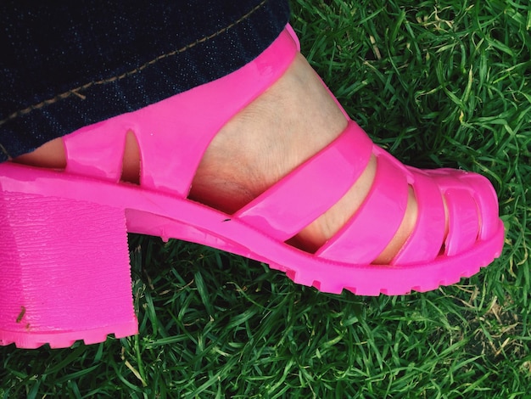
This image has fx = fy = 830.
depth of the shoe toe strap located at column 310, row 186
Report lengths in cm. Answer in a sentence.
I'd say 39.7 centimetres.

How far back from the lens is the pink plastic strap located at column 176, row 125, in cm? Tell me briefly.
Looks like 36.3 centimetres.

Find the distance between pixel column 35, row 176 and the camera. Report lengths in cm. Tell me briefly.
35.5 centimetres, roughly.

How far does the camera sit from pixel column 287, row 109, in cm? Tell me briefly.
39.2 centimetres or so.

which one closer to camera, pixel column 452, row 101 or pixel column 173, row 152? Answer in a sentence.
It's pixel column 173, row 152.

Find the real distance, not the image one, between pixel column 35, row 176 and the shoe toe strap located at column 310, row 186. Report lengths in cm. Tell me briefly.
12.7 centimetres

